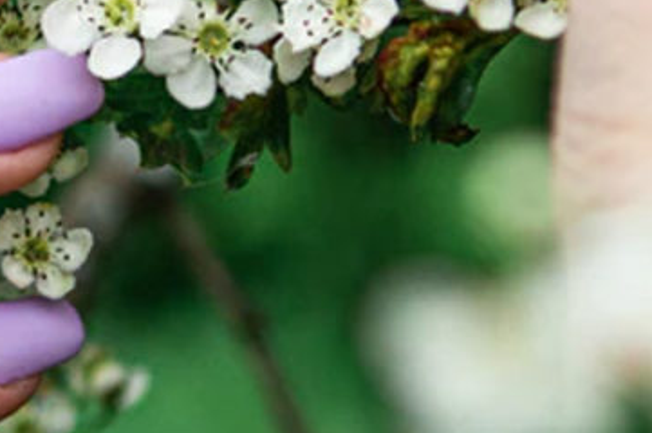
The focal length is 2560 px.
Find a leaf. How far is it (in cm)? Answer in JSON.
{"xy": [434, 76], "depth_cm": 26.4}
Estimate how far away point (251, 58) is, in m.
0.27
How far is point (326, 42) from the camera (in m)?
0.26
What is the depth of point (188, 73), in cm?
26.4
